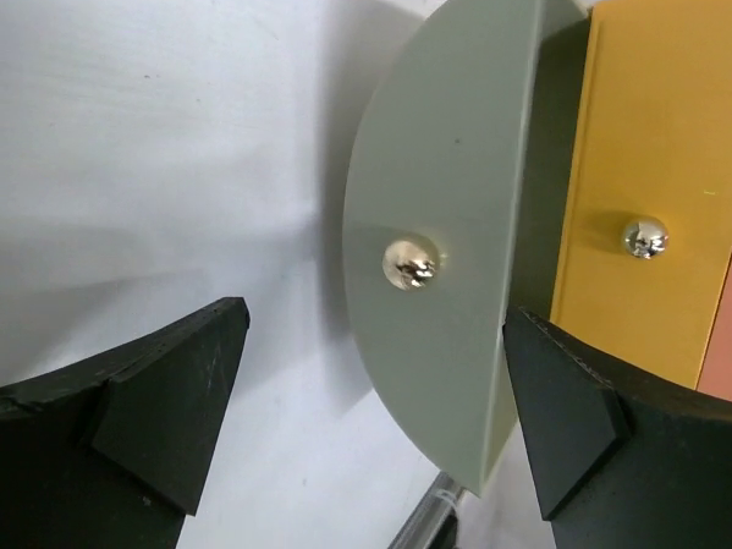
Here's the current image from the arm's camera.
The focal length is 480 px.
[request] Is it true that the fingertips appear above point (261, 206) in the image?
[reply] No.
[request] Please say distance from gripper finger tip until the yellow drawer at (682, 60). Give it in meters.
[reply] Something like 0.193 meters.
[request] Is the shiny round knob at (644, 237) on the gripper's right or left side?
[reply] Right, no doubt.
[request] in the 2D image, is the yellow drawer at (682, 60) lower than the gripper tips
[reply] No.
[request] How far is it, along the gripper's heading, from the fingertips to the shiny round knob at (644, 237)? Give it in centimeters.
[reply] Around 7.8 centimeters to go.
